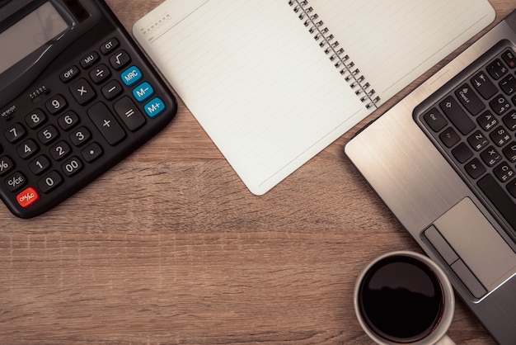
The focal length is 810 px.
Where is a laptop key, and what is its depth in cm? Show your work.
Location: (457, 115)
Opposite edges: (444, 99), (470, 131)
Apparent size = sqrt((470 - 444)^2 + (131 - 99)^2) = 41 px
Physical size: about 3.7 cm
Depth = focal length * physical size / apparent size = 810 * 3.7 / 41 = 73.1 cm
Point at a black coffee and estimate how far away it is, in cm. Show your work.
Location: (401, 299)
Opposite edges: (382, 259), (419, 338)
Apparent size = sqrt((419 - 382)^2 + (338 - 259)^2) = 87 px
Physical size: about 7.9 cm
Depth = focal length * physical size / apparent size = 810 * 7.9 / 87 = 73.6 cm
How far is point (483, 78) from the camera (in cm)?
73.0
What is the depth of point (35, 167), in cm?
72.9
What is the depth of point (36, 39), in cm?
73.5
